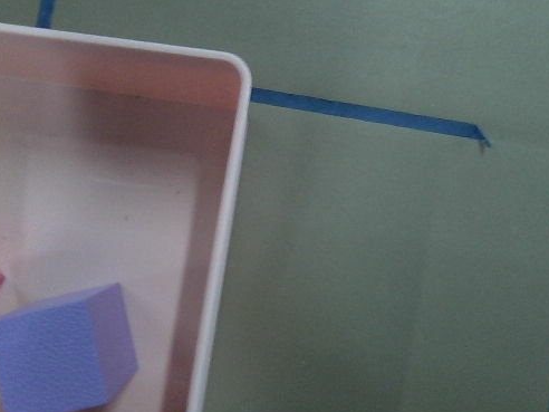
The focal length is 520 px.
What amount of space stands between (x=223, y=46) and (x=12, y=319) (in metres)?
0.218

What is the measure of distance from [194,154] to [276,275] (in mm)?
100

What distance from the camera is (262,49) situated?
0.354 metres

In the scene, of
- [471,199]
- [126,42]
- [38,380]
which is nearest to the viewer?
[126,42]

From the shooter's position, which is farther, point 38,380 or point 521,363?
point 521,363

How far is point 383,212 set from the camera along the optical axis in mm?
353

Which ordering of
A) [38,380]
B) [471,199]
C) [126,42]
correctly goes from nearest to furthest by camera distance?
[126,42]
[38,380]
[471,199]

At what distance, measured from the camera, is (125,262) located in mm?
358

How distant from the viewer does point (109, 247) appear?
0.358 meters

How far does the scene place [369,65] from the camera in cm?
35.2

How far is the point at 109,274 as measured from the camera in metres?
0.359

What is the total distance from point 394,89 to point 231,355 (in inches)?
8.41

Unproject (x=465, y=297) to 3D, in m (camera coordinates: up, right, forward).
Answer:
(-0.062, 0.130, 0.352)

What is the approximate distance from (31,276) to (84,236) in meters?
0.046

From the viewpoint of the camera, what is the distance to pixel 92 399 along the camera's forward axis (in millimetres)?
301

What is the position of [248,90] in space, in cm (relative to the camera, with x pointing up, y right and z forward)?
(5.7, -1.3, 25.4)

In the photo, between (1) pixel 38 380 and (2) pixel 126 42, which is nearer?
(2) pixel 126 42

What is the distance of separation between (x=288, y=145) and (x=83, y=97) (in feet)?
0.479

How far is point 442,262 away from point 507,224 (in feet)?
0.167

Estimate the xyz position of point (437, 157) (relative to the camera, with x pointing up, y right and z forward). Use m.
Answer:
(0.033, 0.112, 0.351)

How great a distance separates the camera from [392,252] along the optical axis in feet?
1.159

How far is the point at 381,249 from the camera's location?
1.159 feet
